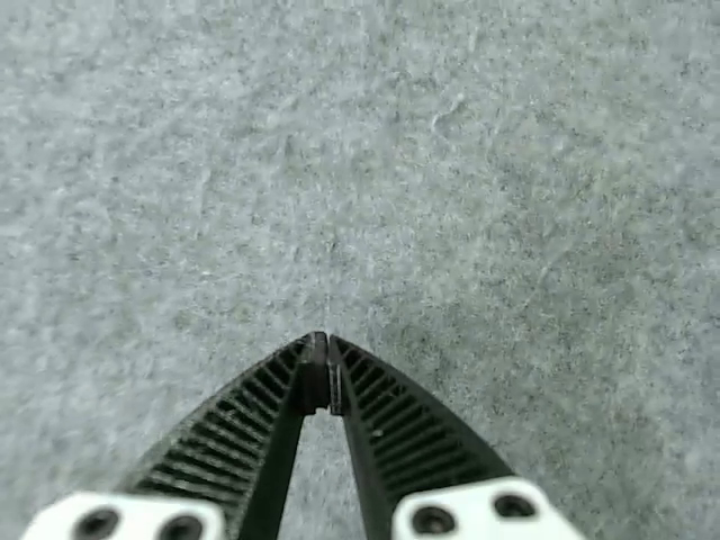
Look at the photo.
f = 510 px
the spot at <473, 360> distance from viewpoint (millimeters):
173
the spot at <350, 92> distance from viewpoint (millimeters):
201
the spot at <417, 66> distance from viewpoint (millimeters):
203
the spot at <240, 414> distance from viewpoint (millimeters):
102
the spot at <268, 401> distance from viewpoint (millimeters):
110
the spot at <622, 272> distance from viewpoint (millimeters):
179
